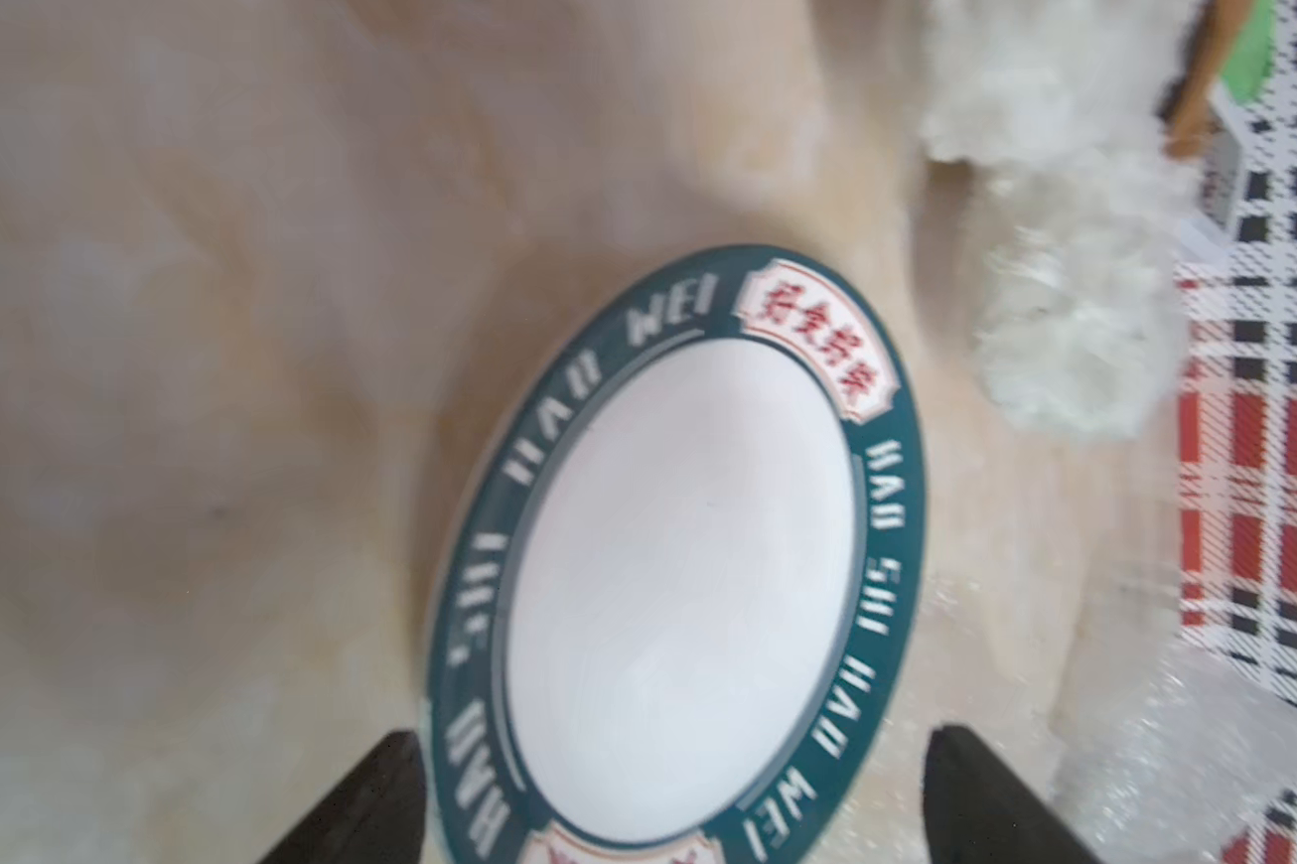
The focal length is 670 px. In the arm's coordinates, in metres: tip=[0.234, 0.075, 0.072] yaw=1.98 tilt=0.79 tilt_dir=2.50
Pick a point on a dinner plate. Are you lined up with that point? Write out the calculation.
Dinner plate: at (675, 612)
Going straight down, the gripper lands at: (477, 614)
Gap right in the picture ≈ 0.061 m
Gap up in the picture ≈ -0.019 m
Picture right, in the arm's axes = (cos(yaw), sin(yaw)) = (cos(1.98), sin(1.98)) = (-0.398, 0.917)
Picture up, in the arm's axes = (-sin(yaw), cos(yaw)) = (-0.917, -0.398)
Move = gap right * picture right + gap up * picture up = 0.061 * (-0.398, 0.917) + (-0.019) * (-0.917, -0.398) = (-0.007, 0.063) m
Goal = tip + move = (0.234, 0.075) + (-0.007, 0.063) = (0.227, 0.138) m
Length of the move = sqrt((-0.007)^2 + 0.063^2) = 0.063 m
Lined up (within 0.02 m)? 0.063 >= 0.02, so no
